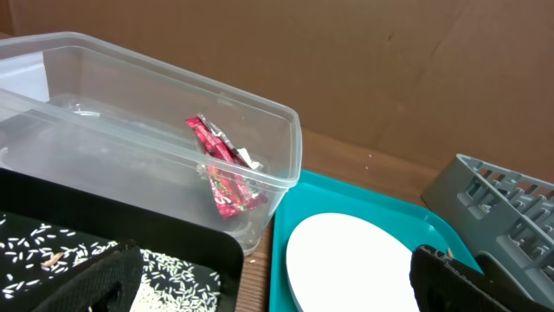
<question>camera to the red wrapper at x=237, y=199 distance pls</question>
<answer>Looks like 0.254 metres.</answer>
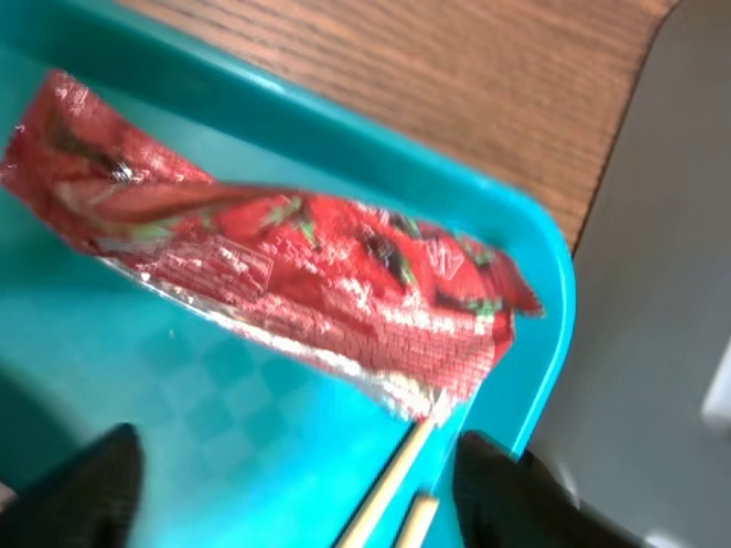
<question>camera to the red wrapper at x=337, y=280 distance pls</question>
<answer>Looks like 0.110 metres.</answer>
